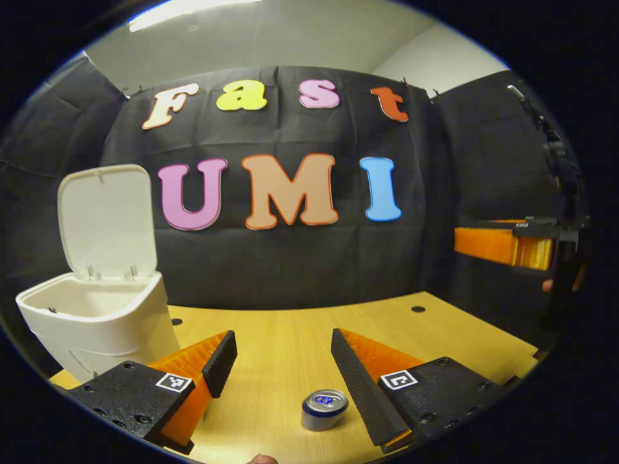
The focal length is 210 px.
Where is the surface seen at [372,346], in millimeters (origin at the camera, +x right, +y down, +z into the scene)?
(43, 81, 107)

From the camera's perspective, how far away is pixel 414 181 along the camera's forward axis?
0.802 metres

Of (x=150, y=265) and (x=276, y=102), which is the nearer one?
(x=150, y=265)

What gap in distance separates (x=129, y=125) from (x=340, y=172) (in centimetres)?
112.1

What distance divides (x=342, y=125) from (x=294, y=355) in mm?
943

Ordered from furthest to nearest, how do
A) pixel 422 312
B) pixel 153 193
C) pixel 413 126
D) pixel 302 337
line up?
pixel 413 126
pixel 153 193
pixel 422 312
pixel 302 337

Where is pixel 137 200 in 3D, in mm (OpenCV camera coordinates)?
(-276, -60, 241)

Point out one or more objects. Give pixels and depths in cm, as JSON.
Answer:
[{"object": "desktop", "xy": [283, 335], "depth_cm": 52.3}]

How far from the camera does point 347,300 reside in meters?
0.814

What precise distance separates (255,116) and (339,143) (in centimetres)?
38.5

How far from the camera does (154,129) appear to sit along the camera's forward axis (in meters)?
0.653

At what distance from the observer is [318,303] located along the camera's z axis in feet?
2.632

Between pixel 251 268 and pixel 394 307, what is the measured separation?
583 mm

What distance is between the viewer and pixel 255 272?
2.492ft

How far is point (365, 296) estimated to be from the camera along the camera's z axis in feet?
2.690

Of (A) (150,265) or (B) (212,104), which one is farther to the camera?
(B) (212,104)

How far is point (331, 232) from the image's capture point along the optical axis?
0.783 m

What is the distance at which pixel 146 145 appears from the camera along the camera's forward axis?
0.649m
